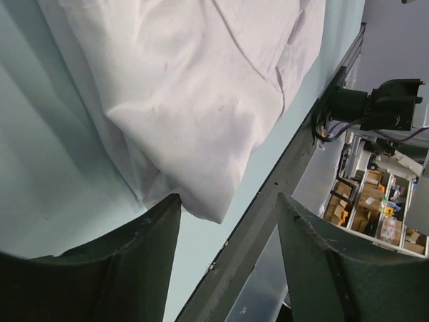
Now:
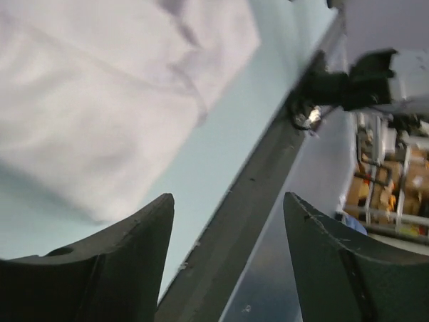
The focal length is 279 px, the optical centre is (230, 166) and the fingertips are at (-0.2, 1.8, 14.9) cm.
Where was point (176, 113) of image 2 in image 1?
[267, 109]
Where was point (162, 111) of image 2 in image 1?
[259, 104]
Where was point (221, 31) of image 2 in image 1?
[310, 31]
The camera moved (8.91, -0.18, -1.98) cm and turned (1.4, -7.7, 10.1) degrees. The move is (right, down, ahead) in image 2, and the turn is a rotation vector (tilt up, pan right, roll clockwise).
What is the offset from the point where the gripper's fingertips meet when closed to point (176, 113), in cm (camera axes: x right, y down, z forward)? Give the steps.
Match in image 1: (267, 109)
Lens distortion: small
With the camera's turn undone = (267, 109) rotated by (-1.4, 7.7, -10.1) degrees = (295, 106)
Parallax in x = 295 - 176 = 119 px
Pixels from centre = 295 - 230 = 65 px
Depth = (focal length * move right - pixels from centre * move ahead) / parallax = (279 * 8.91 - 65 * (-1.98)) / 119 = (2485.89 - (-128.7)) / 119 = 2614.59 / 119 = 22.0 cm
Right of the camera = (x - centre x) * depth / focal length = (176 - 230) * 22.0 / 279 = -4.3 cm
Down from the camera = (y - centre y) * depth / focal length = (113 - 166) * 22.0 / 279 = -4.2 cm
Offset = (right, down, depth) - fingertips = (-4.3, -4.2, 22.0) - (-0.2, 1.8, 14.9) = (-4.1, -6.0, 7.1) cm
Would closing now pinch that exact spot? no
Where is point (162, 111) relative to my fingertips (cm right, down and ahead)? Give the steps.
Match in image 1: (259, 104)
Lens distortion: small
With the camera's turn undone = (259, 104) rotated by (-1.4, 7.7, -10.1) degrees = (286, 102)
Parallax in x = 286 - 162 = 124 px
Pixels from centre = 286 - 230 = 56 px
Depth = (focal length * move right - pixels from centre * move ahead) / parallax = (279 * 8.91 - 56 * (-1.98)) / 124 = (2485.89 - (-110.88)) / 124 = 2596.77 / 124 = 20.9 cm
Right of the camera = (x - centre x) * depth / focal length = (162 - 230) * 20.9 / 279 = -5.1 cm
Down from the camera = (y - centre y) * depth / focal length = (111 - 166) * 20.9 / 279 = -4.1 cm
Offset = (right, down, depth) - fingertips = (-5.1, -4.1, 20.9) - (-0.2, 1.8, 14.9) = (-4.9, -5.9, 6.0) cm
Would closing now pinch that exact spot? no
